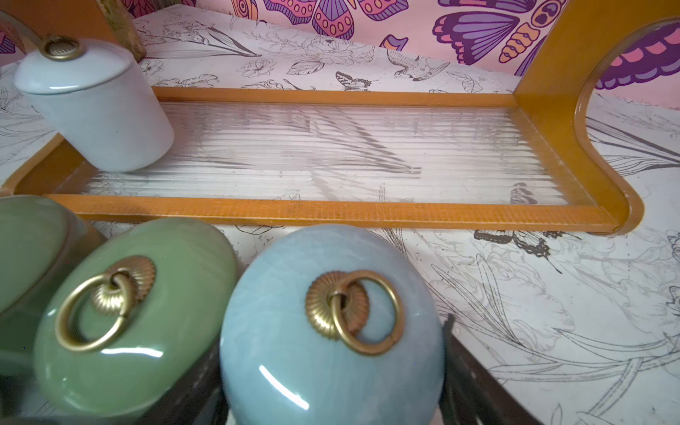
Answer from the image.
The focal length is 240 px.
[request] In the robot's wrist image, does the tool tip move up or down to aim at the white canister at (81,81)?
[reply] Up.
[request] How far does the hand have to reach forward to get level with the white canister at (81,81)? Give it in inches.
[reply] 4.6 inches.
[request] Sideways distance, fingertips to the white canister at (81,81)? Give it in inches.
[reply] Left 6.9 inches.
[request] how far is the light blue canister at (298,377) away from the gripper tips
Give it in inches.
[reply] 1.3 inches.
